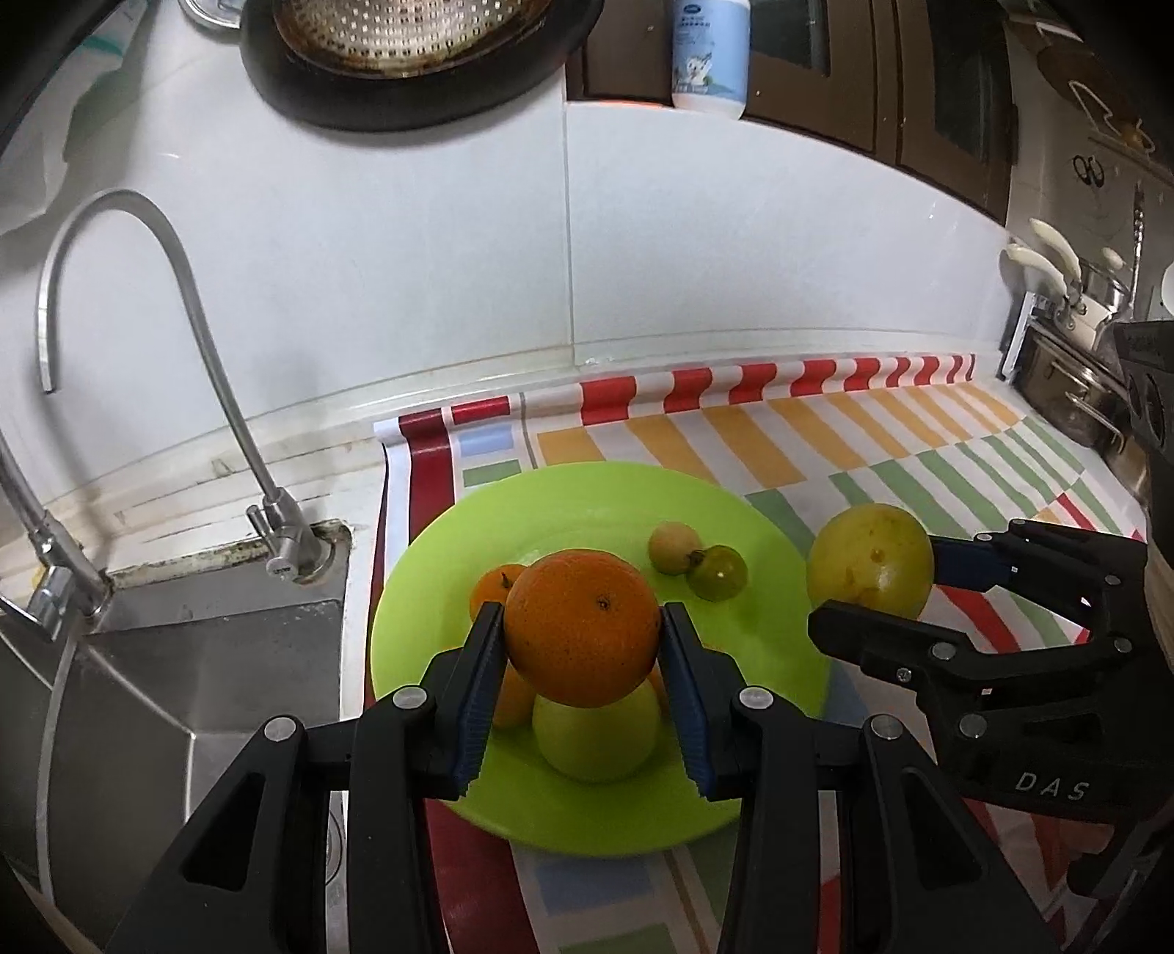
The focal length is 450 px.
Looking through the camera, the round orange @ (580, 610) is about 4 in away.
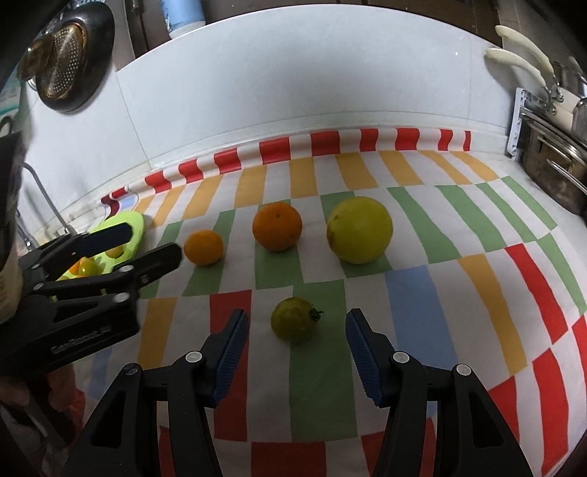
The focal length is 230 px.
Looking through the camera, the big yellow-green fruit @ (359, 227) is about 6 in away.
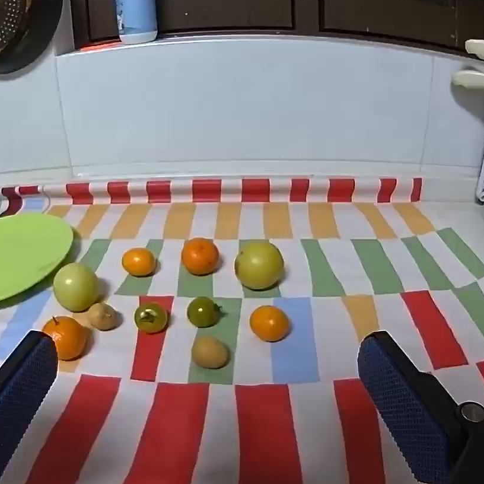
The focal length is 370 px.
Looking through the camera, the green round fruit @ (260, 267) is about 14 in away.
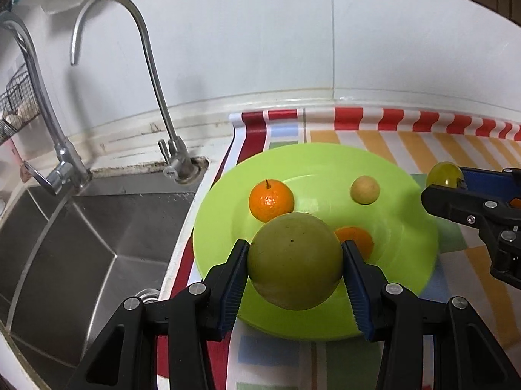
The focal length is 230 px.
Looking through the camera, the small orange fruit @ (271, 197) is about 8 in away.
